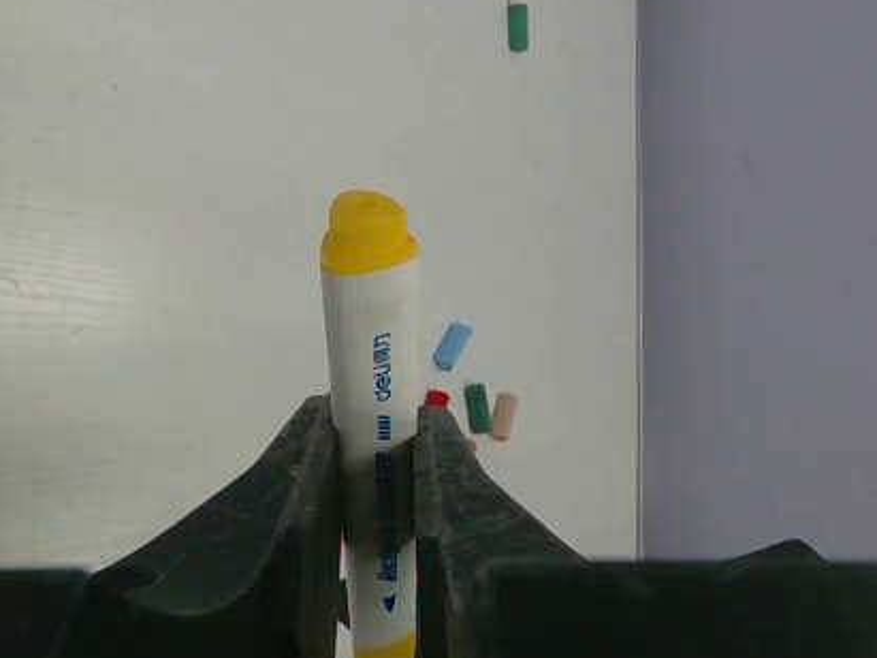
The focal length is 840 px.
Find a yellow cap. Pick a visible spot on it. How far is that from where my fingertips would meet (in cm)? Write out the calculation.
Where the fingertips would meet: pixel (380, 417), depth ≈ 14.9 cm
Yellow cap: pixel (368, 240), depth ≈ 11.0 cm
Forward = object depth − fingertip depth = 11.0 − 14.9 = -3.9 cm
Right of the fingertips ≈ 0.0 cm
Down from the fingertips ≈ -2.7 cm
Distance = √(forward² + right² + down²) = √((-3.9)² + 0.0² + (-2.7)²) = 4.7 cm
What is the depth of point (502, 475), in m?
0.551
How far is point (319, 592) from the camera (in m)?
0.100
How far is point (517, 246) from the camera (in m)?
0.572
